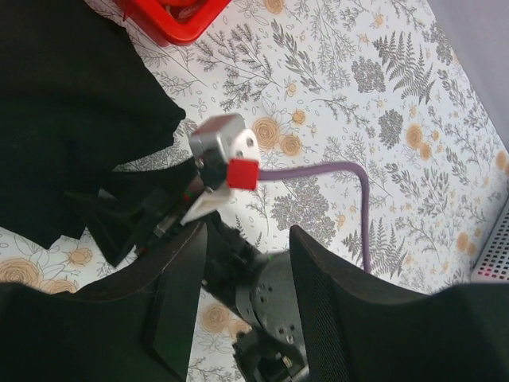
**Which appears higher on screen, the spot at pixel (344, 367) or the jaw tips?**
The jaw tips.

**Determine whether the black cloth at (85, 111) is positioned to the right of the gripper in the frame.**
No.

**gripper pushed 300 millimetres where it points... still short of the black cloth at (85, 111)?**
No.

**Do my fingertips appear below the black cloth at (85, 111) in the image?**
Yes.

